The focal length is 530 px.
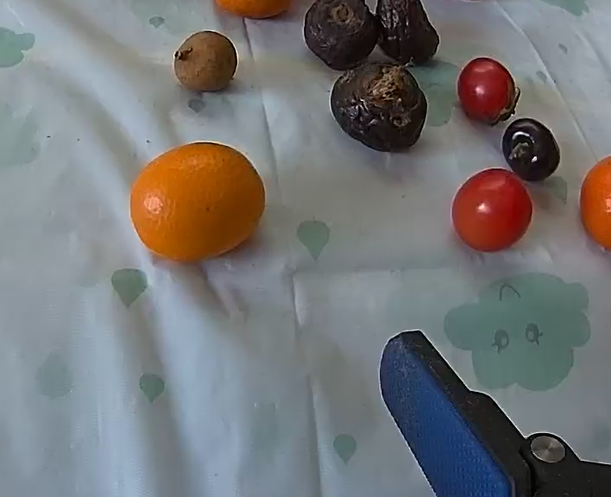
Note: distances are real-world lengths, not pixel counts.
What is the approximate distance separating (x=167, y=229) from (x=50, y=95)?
0.312ft

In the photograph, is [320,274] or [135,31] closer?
[320,274]

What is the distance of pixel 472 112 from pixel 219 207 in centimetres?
13.5

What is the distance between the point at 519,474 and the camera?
0.073 meters

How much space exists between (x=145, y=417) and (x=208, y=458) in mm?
21

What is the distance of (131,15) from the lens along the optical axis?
0.227 m

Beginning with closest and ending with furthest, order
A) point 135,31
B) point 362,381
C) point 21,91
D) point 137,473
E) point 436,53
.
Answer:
point 137,473, point 362,381, point 21,91, point 135,31, point 436,53

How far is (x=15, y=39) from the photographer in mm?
205

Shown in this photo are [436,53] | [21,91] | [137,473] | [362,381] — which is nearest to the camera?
[137,473]

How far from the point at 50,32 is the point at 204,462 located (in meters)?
0.198

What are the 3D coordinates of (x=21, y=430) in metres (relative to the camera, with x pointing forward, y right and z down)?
(0.129, -0.076, 0.055)

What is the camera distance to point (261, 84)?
21.8cm

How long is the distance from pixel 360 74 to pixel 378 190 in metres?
0.046

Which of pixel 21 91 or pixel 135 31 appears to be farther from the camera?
pixel 135 31

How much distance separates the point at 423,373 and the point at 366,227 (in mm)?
95

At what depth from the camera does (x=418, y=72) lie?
0.244 metres

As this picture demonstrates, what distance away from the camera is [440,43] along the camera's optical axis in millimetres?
261

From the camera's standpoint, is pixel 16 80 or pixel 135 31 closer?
pixel 16 80

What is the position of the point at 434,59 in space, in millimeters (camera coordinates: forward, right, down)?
(253, 69, -92)

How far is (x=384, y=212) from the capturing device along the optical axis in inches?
7.73

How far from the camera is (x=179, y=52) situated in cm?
19.0

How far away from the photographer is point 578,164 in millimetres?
237

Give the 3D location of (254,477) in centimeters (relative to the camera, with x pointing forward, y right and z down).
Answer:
(13.9, -1.1, 6.4)
